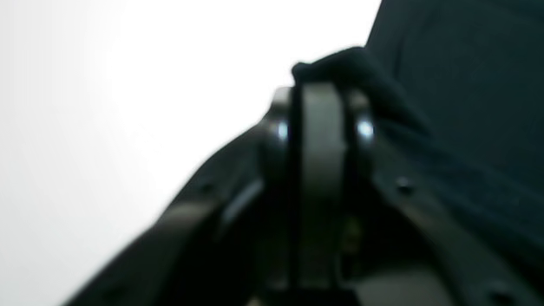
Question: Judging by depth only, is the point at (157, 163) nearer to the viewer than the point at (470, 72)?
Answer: Yes.

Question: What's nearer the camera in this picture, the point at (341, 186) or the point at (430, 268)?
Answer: The point at (430, 268).

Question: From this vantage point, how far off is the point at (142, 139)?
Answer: 24.1 cm.

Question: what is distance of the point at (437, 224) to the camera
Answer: 7.6 cm.

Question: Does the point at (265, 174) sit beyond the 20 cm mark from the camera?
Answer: No.

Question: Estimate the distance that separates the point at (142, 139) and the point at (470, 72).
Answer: 19.1 cm.

